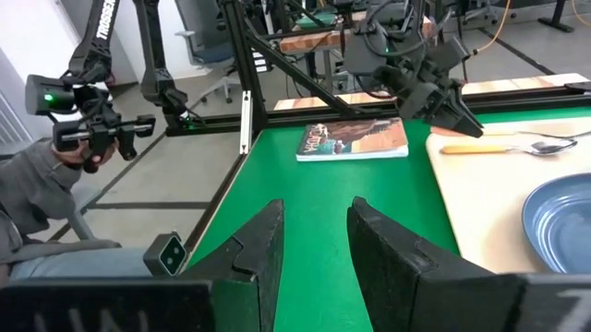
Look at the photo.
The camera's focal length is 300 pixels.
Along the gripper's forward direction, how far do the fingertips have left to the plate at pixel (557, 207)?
0.240 m
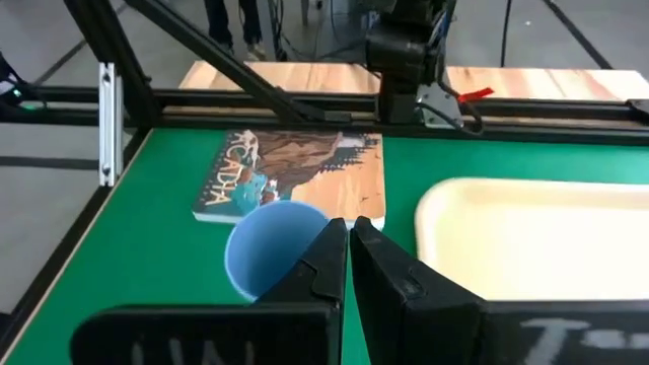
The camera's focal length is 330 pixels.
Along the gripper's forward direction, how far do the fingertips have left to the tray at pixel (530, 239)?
0.198 m
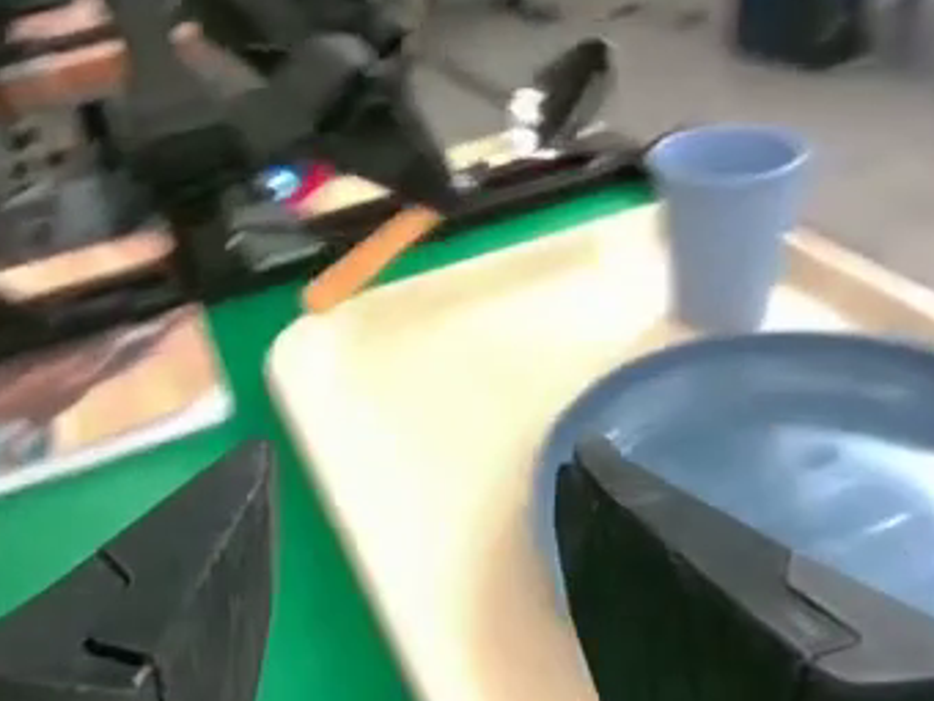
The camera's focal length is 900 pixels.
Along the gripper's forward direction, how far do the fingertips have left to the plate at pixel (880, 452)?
0.281 m
